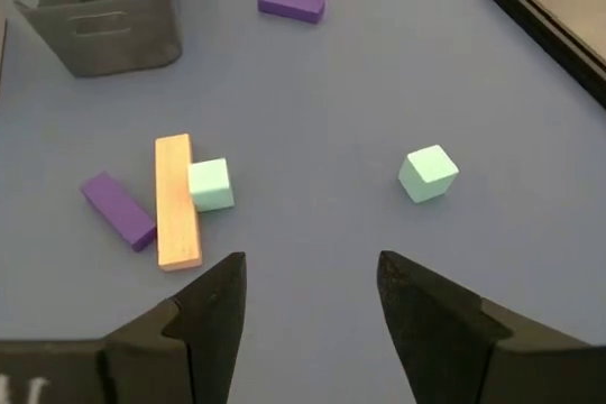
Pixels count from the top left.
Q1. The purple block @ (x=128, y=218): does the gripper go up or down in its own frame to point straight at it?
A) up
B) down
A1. B)

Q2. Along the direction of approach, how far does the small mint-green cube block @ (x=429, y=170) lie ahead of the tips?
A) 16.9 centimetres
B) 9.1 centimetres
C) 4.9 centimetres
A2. A)

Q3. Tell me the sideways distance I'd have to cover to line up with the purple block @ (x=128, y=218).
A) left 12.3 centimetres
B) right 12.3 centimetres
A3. A)

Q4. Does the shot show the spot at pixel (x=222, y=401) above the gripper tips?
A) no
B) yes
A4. A)

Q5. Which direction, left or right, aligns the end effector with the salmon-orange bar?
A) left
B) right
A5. A)

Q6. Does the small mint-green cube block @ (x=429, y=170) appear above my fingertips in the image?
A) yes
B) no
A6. A)

